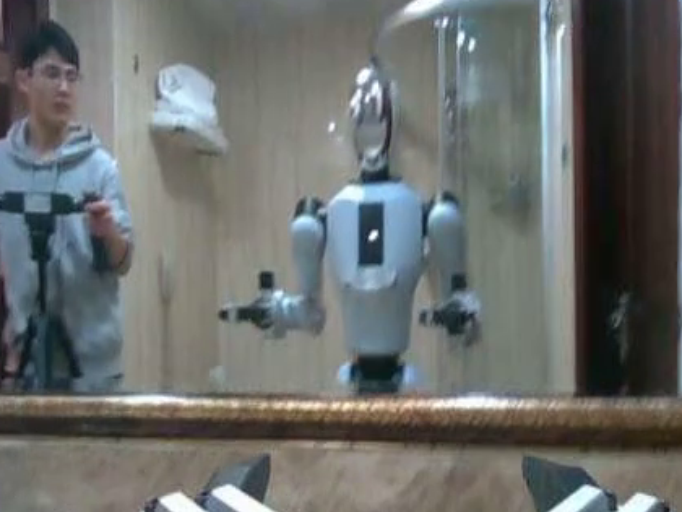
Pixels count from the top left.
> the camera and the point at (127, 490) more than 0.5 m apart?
yes
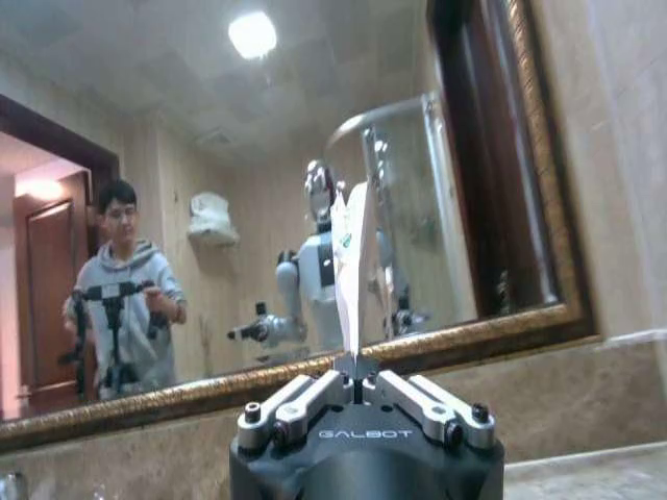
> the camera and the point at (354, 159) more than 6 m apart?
no
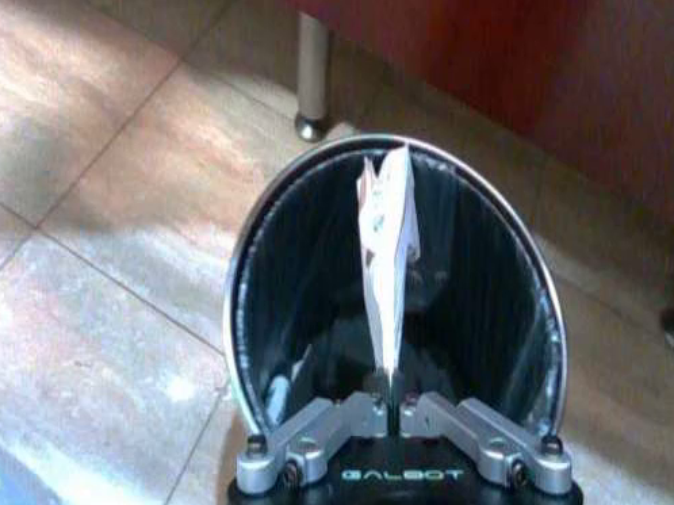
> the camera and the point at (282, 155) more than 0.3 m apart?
yes
